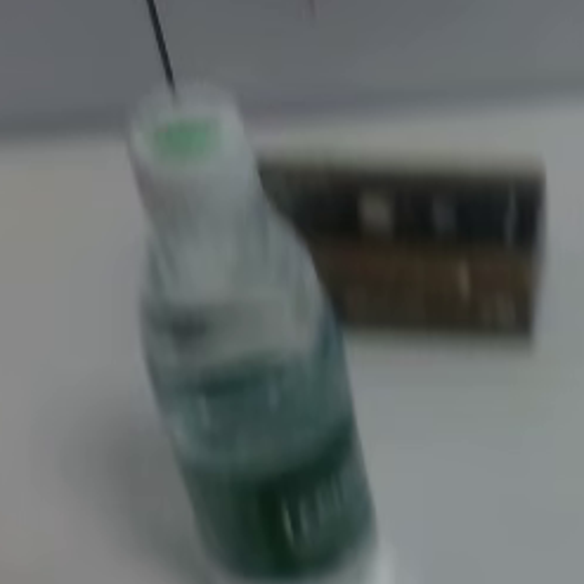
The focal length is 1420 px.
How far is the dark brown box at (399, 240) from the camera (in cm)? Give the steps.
Real size ≈ 6.7 cm
Endpoints: (396, 332), (403, 166)
Apparent size = √((403 − 396)² + (332 − 166)²) = 166 px
Depth = focal length × real size ÷ apparent size = 1420 × 6.7 ÷ 166 = 57.3 cm
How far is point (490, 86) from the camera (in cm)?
71.5
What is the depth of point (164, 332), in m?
0.415
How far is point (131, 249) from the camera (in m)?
0.607
